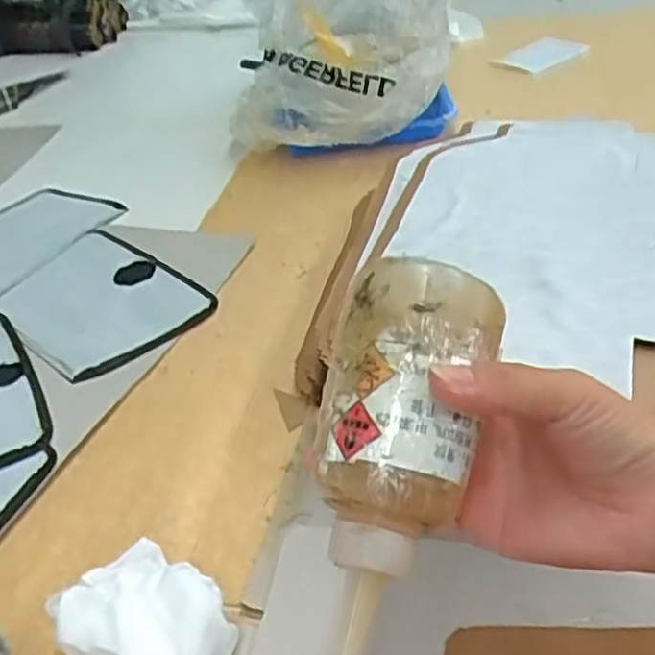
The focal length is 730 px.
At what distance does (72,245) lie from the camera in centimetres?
74.4

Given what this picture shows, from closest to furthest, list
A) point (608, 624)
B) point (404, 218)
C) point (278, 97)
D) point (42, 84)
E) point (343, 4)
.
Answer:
1. point (608, 624)
2. point (404, 218)
3. point (278, 97)
4. point (343, 4)
5. point (42, 84)

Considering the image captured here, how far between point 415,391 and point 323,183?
1.775ft

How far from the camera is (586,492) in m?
0.276

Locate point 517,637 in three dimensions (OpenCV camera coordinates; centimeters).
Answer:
(9.4, 15.3, 36.5)

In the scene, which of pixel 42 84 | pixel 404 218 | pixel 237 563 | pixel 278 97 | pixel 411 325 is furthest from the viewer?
pixel 42 84

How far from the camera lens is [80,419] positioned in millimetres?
528

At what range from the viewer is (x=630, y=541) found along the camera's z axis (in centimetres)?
27.2

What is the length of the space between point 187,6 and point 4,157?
0.584m

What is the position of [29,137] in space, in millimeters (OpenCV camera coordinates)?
(-385, -246, 961)

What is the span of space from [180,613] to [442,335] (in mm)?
194

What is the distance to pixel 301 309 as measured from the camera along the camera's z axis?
61.8cm

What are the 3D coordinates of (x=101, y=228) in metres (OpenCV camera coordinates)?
(-0.228, -0.101, 0.751)

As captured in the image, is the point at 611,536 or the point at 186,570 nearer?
the point at 611,536

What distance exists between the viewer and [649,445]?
0.865ft

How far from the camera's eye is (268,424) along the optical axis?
51.4cm

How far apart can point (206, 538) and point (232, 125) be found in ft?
1.774

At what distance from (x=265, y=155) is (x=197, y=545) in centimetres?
48.7

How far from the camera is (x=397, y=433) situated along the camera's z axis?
25.9cm

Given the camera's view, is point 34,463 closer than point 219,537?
No

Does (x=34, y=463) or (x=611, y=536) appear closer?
(x=611, y=536)

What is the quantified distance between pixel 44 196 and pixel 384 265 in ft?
2.153

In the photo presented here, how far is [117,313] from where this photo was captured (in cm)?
64.3
